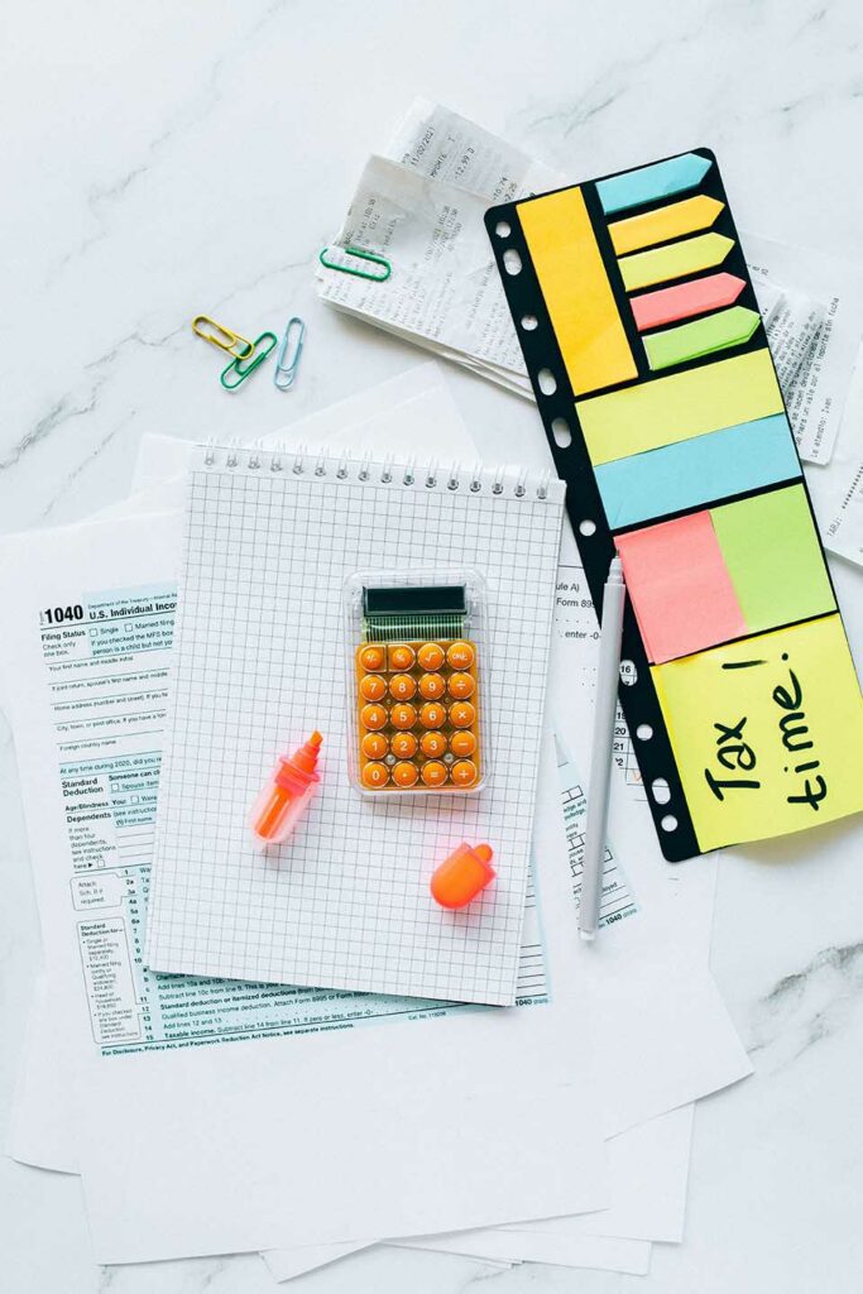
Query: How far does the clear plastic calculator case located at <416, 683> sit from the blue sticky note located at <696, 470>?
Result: approx. 5.5 inches
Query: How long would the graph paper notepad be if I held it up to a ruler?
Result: approx. 8.2 inches
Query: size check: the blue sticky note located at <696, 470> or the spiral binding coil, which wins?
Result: the spiral binding coil
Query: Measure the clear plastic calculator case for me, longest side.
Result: approx. 3.5 inches
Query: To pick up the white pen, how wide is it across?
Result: approx. 0.3 inches
